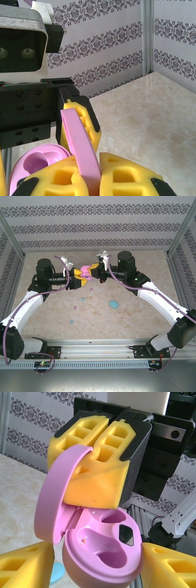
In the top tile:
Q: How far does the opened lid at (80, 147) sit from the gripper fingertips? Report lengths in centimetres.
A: 2.6 cm
